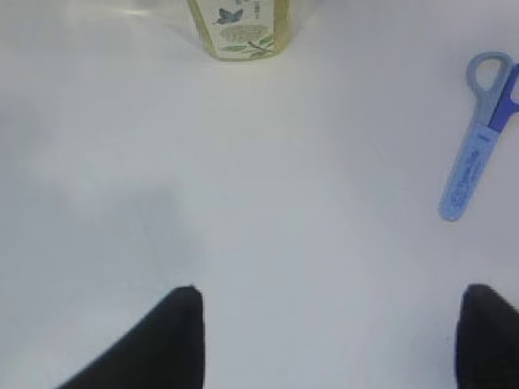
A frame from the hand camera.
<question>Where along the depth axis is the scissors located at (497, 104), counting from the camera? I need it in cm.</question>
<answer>Around 41.0cm.</answer>
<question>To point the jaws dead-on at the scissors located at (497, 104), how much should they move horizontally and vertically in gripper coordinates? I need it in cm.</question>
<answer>11.5cm right, 3.5cm down.</answer>
